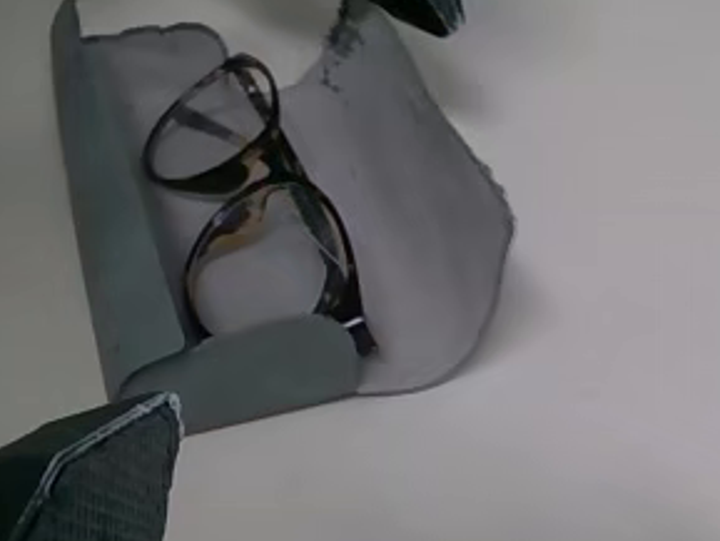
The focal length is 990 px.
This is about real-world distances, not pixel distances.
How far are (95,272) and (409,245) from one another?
0.091 metres

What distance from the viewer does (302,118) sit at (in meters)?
0.341

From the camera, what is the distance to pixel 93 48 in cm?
36.4

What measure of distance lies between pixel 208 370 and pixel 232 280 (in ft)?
0.185

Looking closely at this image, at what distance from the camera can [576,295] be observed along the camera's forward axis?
0.280m

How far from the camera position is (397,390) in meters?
0.248

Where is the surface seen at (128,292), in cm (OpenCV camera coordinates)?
(-5.2, 0.5, 22.6)

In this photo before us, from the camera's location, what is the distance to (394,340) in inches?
10.33

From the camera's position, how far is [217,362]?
225 mm

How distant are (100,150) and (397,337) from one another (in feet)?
0.308

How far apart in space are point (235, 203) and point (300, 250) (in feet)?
0.091

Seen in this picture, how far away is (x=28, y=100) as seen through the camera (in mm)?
339

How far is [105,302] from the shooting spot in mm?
234

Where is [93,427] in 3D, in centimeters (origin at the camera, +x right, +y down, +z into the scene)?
(-2.3, 1.3, 8.5)

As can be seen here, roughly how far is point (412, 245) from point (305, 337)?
7.2 cm

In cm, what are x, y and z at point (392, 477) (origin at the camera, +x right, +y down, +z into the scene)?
(0.8, 4.8, 22.8)

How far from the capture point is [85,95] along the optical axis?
11.56 inches
